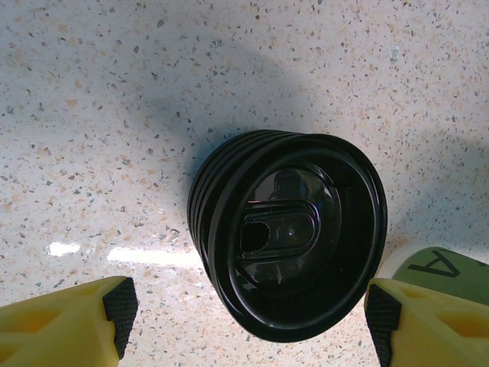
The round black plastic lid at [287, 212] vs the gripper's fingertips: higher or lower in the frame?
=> Higher.
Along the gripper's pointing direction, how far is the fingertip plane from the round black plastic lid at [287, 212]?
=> 2 inches.
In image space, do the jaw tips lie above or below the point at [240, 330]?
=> Above.
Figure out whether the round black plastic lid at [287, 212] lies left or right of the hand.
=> Right.
